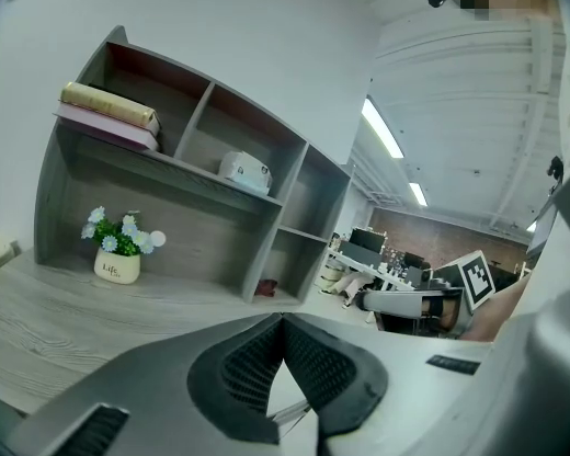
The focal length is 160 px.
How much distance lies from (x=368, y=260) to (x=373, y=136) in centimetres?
214.6

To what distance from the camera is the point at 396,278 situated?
2137mm

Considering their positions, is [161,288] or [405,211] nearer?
[161,288]

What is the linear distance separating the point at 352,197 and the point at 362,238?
2038 millimetres

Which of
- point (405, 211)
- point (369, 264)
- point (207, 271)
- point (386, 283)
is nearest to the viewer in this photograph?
point (207, 271)

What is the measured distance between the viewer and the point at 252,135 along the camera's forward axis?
49.8 cm

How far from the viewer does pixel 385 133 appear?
5.766ft

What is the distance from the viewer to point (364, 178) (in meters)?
3.883

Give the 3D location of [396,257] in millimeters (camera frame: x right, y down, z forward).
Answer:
(1879, 495, 2465)

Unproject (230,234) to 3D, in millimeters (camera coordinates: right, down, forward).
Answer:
(-185, 21, 548)

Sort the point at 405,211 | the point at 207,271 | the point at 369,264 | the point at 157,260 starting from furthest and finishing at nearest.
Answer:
the point at 405,211 > the point at 369,264 > the point at 207,271 > the point at 157,260

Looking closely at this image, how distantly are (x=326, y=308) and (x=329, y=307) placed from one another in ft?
0.350

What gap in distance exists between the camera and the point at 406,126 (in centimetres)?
190.0

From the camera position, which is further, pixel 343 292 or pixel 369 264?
pixel 343 292

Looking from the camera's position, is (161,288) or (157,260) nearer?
(161,288)

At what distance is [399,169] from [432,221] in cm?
279.6

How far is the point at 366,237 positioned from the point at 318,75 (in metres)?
2.703

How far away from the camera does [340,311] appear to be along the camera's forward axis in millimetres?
2332

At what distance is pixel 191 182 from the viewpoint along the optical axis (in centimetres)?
42.7

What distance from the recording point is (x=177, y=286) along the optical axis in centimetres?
42.8

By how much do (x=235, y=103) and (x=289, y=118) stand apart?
253mm

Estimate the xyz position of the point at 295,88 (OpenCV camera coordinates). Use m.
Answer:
(0.040, -0.544, 0.527)

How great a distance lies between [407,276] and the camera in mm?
2027
